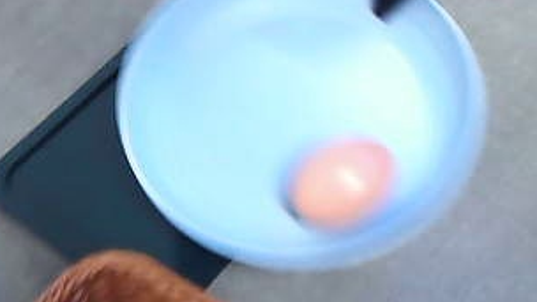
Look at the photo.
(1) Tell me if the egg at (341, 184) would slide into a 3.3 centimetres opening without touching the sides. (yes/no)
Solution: No.
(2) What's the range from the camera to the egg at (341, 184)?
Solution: Roughly 44.0 centimetres.
